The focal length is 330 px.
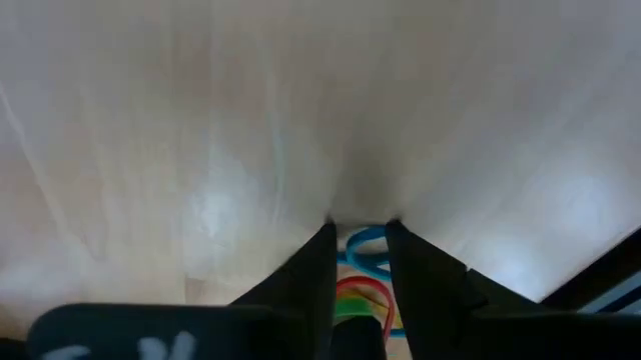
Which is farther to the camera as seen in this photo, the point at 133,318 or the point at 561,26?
the point at 561,26

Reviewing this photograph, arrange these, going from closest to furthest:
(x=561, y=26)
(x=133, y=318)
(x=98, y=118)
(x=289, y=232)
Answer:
1. (x=133, y=318)
2. (x=561, y=26)
3. (x=98, y=118)
4. (x=289, y=232)

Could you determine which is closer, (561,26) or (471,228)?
(561,26)

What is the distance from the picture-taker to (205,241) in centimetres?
11.0

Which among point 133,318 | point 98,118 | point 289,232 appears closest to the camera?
point 133,318

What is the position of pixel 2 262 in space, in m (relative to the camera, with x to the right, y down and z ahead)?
(-0.127, 0.031, 0.128)

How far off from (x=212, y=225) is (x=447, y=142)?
7.4 centimetres

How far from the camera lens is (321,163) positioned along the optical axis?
85mm

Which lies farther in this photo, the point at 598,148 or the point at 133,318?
the point at 598,148

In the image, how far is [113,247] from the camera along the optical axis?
116mm

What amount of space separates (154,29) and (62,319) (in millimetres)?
56

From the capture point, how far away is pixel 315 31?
0.064 meters

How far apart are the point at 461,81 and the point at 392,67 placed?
1.5 centimetres

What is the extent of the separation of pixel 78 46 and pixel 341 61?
0.057 m

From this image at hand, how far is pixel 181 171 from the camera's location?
0.090 meters

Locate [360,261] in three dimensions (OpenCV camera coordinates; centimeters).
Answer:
(1.2, 2.5, 10.4)

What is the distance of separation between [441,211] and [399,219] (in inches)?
0.48

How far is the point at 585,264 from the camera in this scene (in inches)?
4.04

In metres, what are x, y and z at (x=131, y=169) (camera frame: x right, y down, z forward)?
(-0.054, -0.004, 0.091)

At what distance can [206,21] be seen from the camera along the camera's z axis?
0.064 meters

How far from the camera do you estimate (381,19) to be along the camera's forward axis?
0.062 m

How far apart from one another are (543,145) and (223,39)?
0.076m

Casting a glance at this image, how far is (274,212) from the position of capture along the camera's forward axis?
0.097 m
